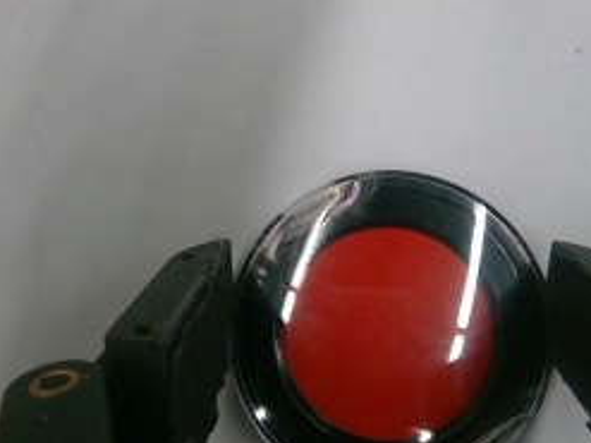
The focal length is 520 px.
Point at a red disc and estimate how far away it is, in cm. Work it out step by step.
Location: (388, 317)
Edges: (387, 228), (387, 439)
Span in pixels = 439 − 228 = 211 px
Actual span ≈ 3.5 cm
Distance from the camera = focal length × actual span ÷ span in pixels = 520 × 3.5 ÷ 211 = 8.6 cm
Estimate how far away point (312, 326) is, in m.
0.088
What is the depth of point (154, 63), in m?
0.120
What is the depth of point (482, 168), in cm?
11.6
